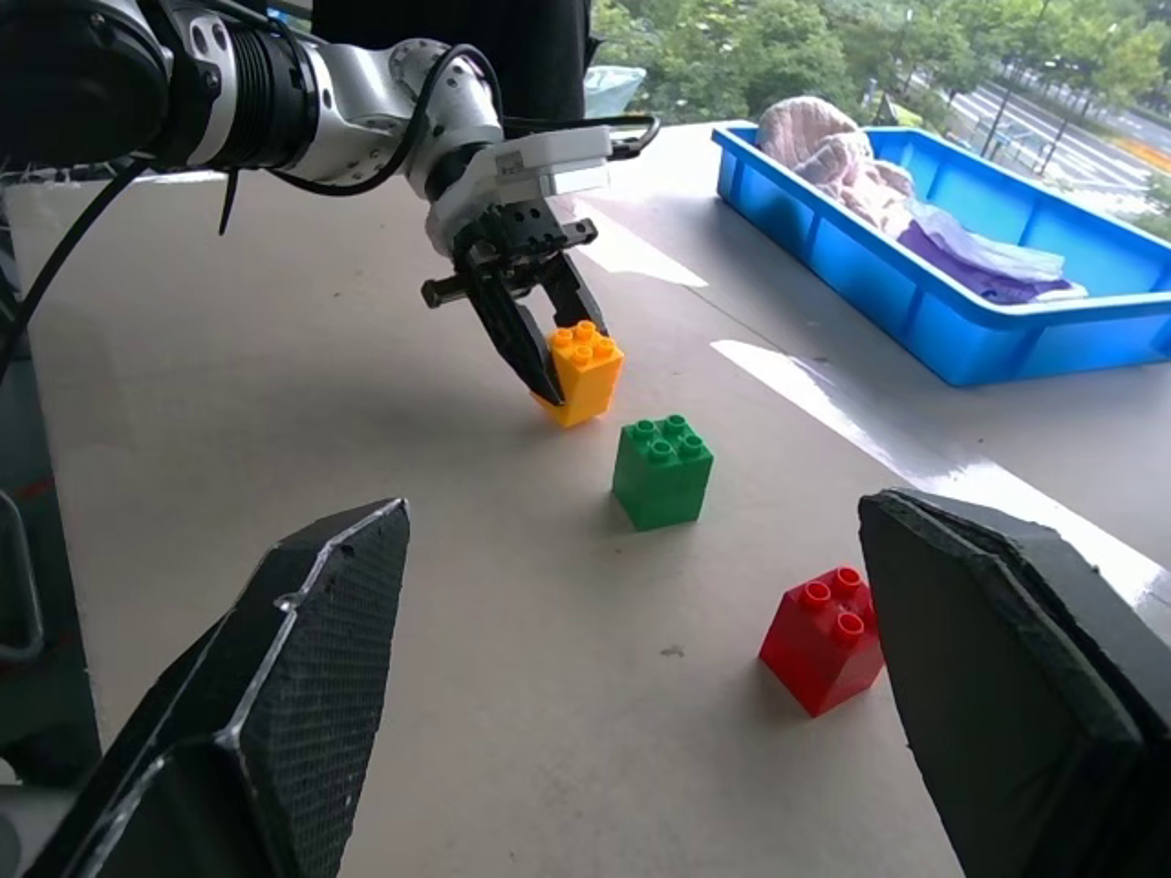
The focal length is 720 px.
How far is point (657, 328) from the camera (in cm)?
46.9
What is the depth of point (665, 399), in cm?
40.2
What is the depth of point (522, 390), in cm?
39.7
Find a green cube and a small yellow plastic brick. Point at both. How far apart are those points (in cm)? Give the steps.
Green cube: at (665, 461), depth: about 30.8 cm
Small yellow plastic brick: at (588, 357), depth: about 35.3 cm
Gap across the image: about 5.9 cm
Depth gap = 35.3 - 30.8 = 4.5 cm
Total distance = sqrt(gap across the image^2 + depth gap^2) = sqrt(5.9^2 + 4.5^2) = 7.4 cm
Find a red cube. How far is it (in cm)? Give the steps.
Pixel: (824, 650)
Opposite edges: (794, 587), (855, 694)
Size in the image = sqrt((855 - 794)^2 + (694 - 587)^2) = 123 px
Actual size: about 4.3 cm
Distance from the camera = focal length * actual size / size in the image = 720 * 4.3 / 123 = 25.2 cm
